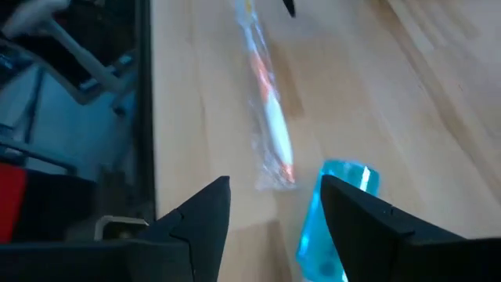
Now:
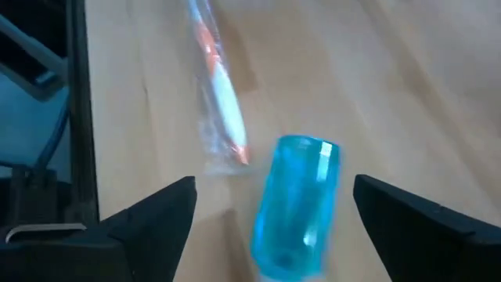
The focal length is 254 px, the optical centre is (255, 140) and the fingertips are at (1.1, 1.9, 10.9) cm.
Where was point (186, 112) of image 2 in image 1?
[240, 131]
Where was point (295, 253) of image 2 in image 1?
[336, 263]
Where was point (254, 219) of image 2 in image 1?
[301, 232]
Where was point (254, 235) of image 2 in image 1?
[299, 245]
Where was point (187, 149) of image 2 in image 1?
[240, 163]
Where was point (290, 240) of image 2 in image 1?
[331, 252]
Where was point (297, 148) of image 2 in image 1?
[340, 170]
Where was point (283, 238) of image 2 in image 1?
[326, 249]
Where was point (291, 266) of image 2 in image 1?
[333, 274]
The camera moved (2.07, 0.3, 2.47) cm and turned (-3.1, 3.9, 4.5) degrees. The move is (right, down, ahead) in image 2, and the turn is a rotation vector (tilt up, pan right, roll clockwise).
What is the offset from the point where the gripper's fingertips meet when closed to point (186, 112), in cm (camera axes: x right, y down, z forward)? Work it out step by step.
Same point in image 1: (240, 131)
Lens distortion: small
With the camera's turn undone = (240, 131) rotated by (3.1, -3.9, -4.5) degrees = (221, 119)
Shift in x = 221 − 186 = 35 px
Pixels from centre = 221 − 255 = -34 px
Depth = (focal length × move right − pixels from centre × move ahead) / shift = (254 × 2.07 − (-34) × 2.47) / 35 = (525.78 − (-83.98)) / 35 = 609.76 / 35 = 17.4 cm
Right of the camera = (x − centre x) × depth / focal length = (186 − 255) × 17.4 / 254 = -4.7 cm
Down from the camera = (y − centre y) × depth / focal length = (112 − 140) × 17.4 / 254 = -1.9 cm
From the fingertips = (right, down, depth) − fingertips = (-4.7, -1.9, 17.4) − (1.1, 1.9, 10.9) = (-5.8, -3.8, 6.5) cm
Between the fingers? no
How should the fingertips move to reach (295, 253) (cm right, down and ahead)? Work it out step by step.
Same point in image 1: (336, 263)
Lens distortion: small
With the camera's turn undone = (336, 263) rotated by (3.1, -3.9, -4.5) degrees = (324, 239)
Shift in x = 324 − 295 = 29 px
Pixels from centre = 324 − 255 = 69 px
Depth = (focal length × move right − pixels from centre × move ahead) / shift = (254 × 2.07 − 69 × 2.47) / 29 = (525.78 − 170.43) / 29 = 355.35 / 29 = 12.3 cm
Right of the camera = (x − centre x) × depth / focal length = (295 − 255) × 12.3 / 254 = 1.9 cm
Down from the camera = (y − centre y) × depth / focal length = (253 − 140) × 12.3 / 254 = 5.5 cm
From the fingertips = (right, down, depth) − fingertips = (1.9, 5.5, 12.3) − (1.1, 1.9, 10.9) = (0.8, 3.6, 1.4) cm
Between the fingers? no
